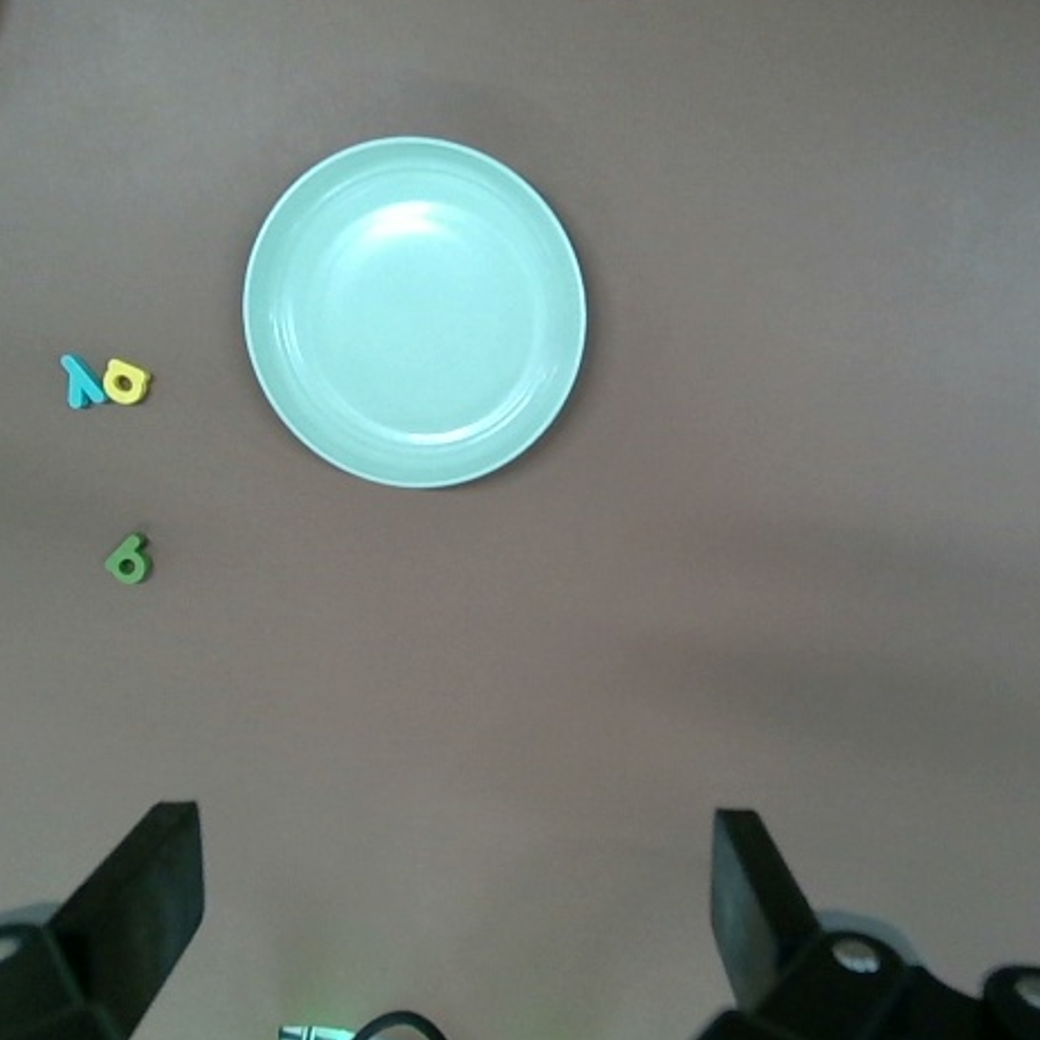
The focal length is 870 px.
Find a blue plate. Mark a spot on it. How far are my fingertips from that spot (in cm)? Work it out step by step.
Where the fingertips would meet: at (465, 827), depth ~ 16.4 cm
Blue plate: at (414, 304), depth ~ 51.9 cm
Forward = object depth - fingertip depth = 51.9 - 16.4 = 35.5 cm
Right of the fingertips ~ -5.4 cm
Down from the fingertips ~ -18.3 cm
Total distance = sqrt(forward**2 + right**2 + down**2) = sqrt(35.5**2 + (-5.4)**2 + (-18.3)**2) = 40.3 cm
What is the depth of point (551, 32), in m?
0.48
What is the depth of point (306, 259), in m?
0.51
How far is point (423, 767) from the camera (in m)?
0.60
